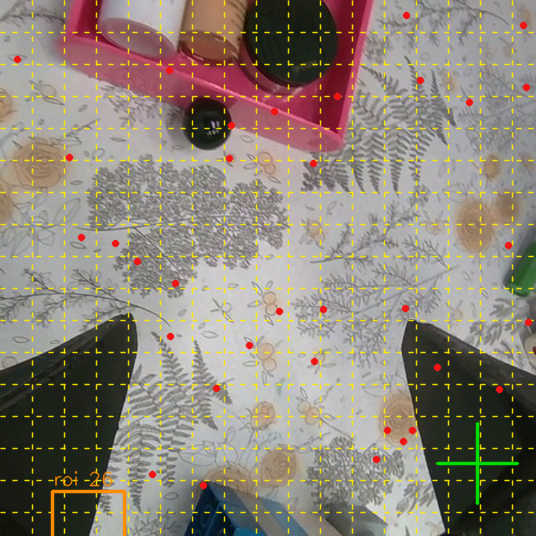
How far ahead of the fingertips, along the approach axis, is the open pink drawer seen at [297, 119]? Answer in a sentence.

For the fingertips to be even with the open pink drawer seen at [297, 119], the arm must advance 0.174 meters.

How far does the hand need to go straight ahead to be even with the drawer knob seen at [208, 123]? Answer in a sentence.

Along the gripper's pointing direction, the drawer knob seen at [208, 123] lies ahead of the fingertips by 0.168 meters.

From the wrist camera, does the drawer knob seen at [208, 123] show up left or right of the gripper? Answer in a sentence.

With respect to the fingers, the drawer knob seen at [208, 123] is located on the left.

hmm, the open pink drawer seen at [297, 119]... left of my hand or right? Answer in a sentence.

To line up with the open pink drawer seen at [297, 119], the gripper must shift right.

